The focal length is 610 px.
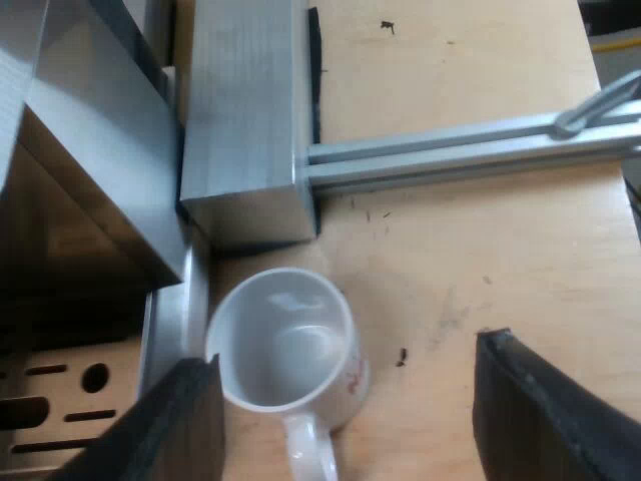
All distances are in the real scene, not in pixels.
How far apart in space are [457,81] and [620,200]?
0.157m

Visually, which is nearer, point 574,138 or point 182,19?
point 574,138

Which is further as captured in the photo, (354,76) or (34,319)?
(354,76)

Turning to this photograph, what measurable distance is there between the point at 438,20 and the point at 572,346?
29.7 cm

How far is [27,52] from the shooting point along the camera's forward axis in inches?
10.81

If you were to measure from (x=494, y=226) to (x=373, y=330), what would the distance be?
0.375ft

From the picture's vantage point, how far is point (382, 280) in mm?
436

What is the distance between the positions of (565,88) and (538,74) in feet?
0.080

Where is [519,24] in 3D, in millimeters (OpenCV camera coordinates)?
(157, -187, 510)

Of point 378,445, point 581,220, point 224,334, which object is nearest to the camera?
point 224,334

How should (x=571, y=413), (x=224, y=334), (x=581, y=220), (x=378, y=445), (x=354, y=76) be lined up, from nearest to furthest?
(x=571, y=413) → (x=224, y=334) → (x=378, y=445) → (x=581, y=220) → (x=354, y=76)

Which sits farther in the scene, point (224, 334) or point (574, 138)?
point (574, 138)

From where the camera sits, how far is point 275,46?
0.440 m

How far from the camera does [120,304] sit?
0.398 meters

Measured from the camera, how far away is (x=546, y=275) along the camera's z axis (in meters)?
0.416

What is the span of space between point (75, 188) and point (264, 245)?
0.167m

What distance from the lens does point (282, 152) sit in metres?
0.400

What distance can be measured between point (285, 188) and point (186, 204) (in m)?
0.067

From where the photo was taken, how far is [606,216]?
426 millimetres

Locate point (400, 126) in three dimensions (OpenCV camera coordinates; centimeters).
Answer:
(5.6, -9.9, 48.8)

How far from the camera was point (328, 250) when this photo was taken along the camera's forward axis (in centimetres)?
45.3

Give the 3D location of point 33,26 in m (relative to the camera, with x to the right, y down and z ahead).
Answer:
(-0.135, -0.103, 0.281)

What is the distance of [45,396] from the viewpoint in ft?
1.248
